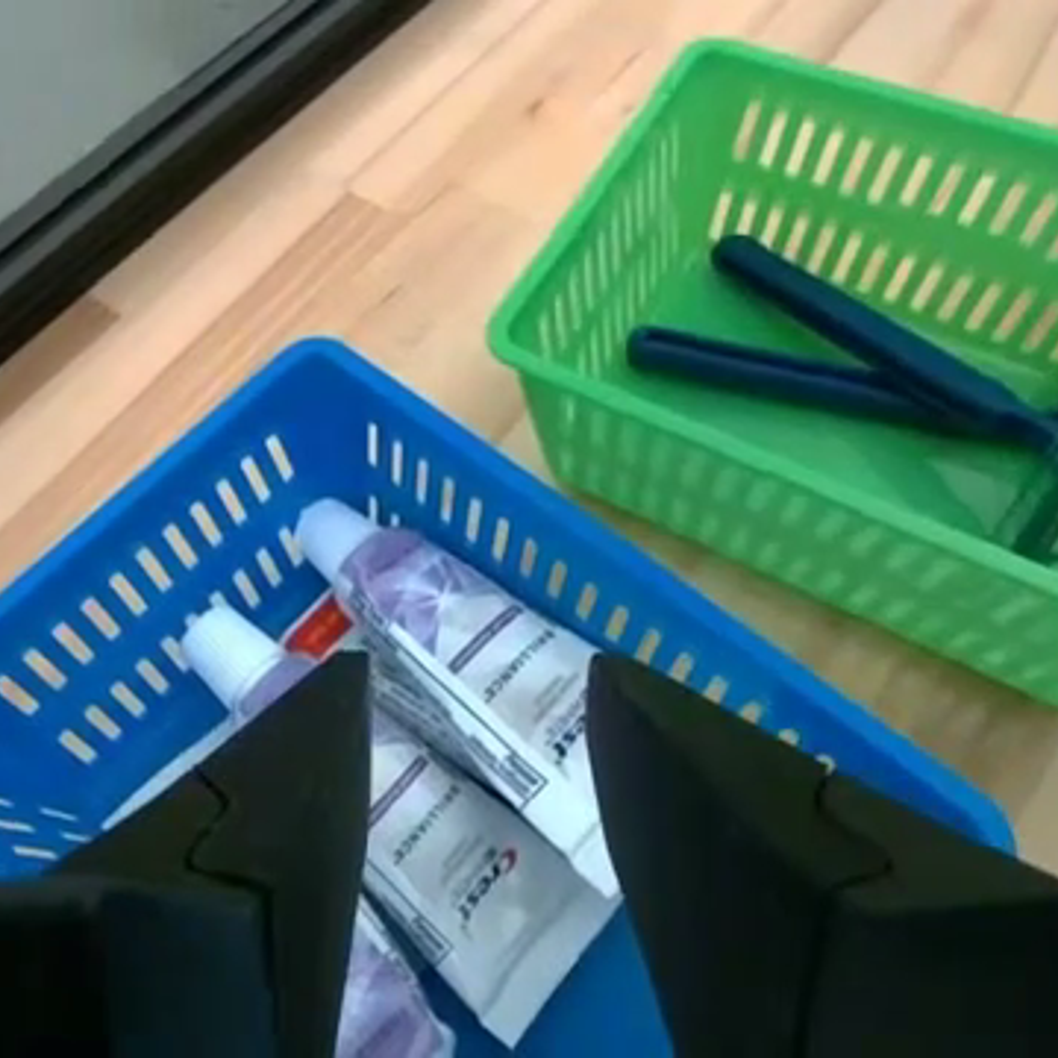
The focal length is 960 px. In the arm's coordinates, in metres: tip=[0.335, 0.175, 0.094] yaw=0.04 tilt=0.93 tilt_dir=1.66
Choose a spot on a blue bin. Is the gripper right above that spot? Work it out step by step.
Blue bin: at (127, 636)
Where the gripper would land: (487, 878)
Offset right in the picture ~ -0.070 m
Offset up in the picture ~ 0.045 m
Picture right, in the arm's axes = (cos(yaw), sin(yaw)) = (cos(0.04), sin(0.04)) = (0.999, 0.040)
Picture up, in the arm's axes = (-sin(yaw), cos(yaw)) = (-0.040, 0.999)
Move = offset right * picture right + offset up * picture up = -0.070 * (0.999, 0.040) + 0.045 * (-0.040, 0.999) = (-0.072, 0.042) m
Goal = tip + move = (0.335, 0.175) + (-0.072, 0.042) = (0.263, 0.217) m
Length of the move = sqrt((-0.072)**2 + 0.042**2) = 0.083 m
Lined up (within 0.02 m)? 0.083 >= 0.02, so no
